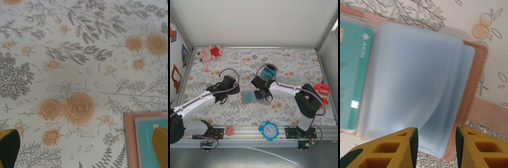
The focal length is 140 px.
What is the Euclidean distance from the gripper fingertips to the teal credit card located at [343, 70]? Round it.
4 inches
